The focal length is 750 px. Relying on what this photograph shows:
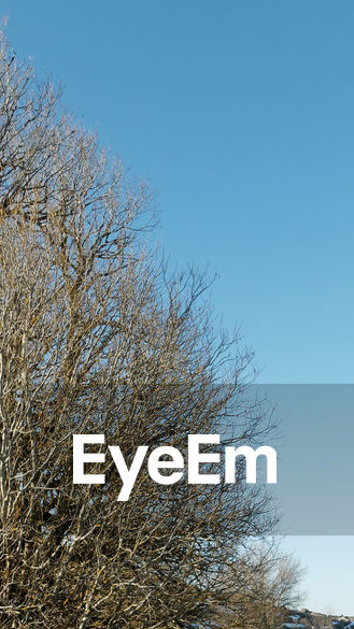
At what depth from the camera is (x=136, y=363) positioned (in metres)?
10.2

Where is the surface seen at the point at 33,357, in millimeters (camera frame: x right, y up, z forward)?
(-1809, -548, 9428)

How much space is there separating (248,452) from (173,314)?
8.75 feet

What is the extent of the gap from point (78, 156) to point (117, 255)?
5.97ft

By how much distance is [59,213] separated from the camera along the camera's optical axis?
11.9 m

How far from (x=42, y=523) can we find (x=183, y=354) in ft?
12.0

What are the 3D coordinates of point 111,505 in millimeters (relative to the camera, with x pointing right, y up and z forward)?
(-868, -2522, 9616)

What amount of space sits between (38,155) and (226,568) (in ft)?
24.1

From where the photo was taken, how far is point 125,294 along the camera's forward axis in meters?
11.0

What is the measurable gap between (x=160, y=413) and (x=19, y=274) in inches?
116

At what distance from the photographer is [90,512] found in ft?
31.5

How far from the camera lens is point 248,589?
13.3m

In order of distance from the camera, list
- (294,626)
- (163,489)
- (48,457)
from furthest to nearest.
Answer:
1. (294,626)
2. (163,489)
3. (48,457)

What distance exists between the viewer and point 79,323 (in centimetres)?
1037

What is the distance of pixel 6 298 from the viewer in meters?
8.96

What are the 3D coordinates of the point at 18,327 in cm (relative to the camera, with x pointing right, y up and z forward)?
(-193, -17, 915)

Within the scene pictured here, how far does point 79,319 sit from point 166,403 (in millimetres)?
1797

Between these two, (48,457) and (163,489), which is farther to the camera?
(163,489)

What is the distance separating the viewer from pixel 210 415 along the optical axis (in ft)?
39.3

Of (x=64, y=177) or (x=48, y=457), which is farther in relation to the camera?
(x=64, y=177)

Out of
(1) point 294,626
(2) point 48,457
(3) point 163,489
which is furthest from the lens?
(1) point 294,626

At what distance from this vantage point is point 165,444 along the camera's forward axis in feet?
37.3

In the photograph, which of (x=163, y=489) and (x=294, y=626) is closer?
(x=163, y=489)
